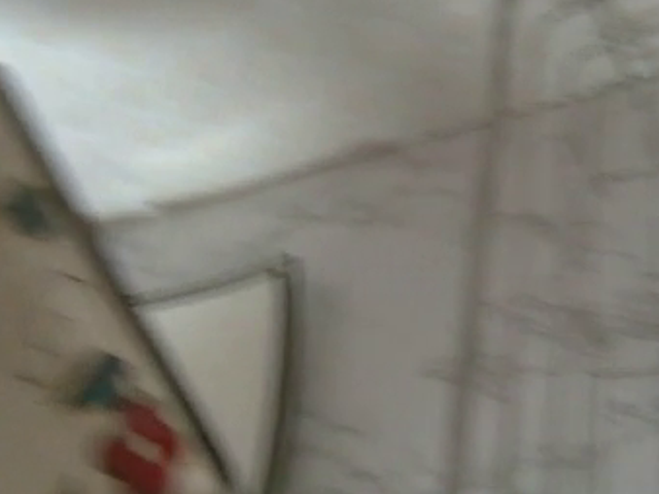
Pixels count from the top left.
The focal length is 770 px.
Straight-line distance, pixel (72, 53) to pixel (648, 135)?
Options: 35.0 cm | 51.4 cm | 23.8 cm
35.0 cm
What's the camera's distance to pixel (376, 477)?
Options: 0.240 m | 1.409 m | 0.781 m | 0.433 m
0.433 m
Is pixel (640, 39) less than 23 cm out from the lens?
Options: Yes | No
No
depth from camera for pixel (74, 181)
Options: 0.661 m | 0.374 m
0.661 m
